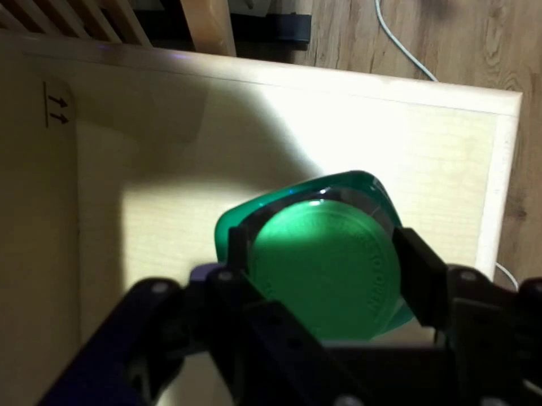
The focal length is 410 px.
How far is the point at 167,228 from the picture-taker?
1.242ft

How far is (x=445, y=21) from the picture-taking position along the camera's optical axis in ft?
3.853

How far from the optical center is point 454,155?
38.3 centimetres

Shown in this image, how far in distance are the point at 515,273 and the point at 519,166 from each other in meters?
0.299

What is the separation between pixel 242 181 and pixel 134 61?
0.150 m

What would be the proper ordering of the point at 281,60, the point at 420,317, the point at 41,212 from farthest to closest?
the point at 281,60, the point at 41,212, the point at 420,317

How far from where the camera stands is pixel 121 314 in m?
0.101

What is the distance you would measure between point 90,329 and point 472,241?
14.10 inches

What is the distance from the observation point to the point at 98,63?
14.74 inches

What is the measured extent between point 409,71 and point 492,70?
22.6cm

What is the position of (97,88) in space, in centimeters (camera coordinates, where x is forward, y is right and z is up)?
(37.4, -16.1, 10.6)

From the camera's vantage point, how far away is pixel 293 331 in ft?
0.301

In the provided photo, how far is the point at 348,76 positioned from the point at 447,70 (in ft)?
3.079

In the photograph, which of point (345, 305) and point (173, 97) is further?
point (173, 97)

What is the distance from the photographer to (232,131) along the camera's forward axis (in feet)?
1.238

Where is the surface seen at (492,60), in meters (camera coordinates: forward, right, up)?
(1.186, 0.607, 0.393)

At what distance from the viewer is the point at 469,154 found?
1.258ft

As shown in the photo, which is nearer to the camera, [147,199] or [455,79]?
[147,199]

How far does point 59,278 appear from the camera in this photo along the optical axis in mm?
326

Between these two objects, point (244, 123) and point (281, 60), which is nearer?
point (244, 123)

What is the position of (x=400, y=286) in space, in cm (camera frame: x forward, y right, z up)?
(15.8, 4.8, -3.1)

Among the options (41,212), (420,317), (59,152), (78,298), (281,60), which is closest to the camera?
(420,317)

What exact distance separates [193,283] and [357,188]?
8.8cm
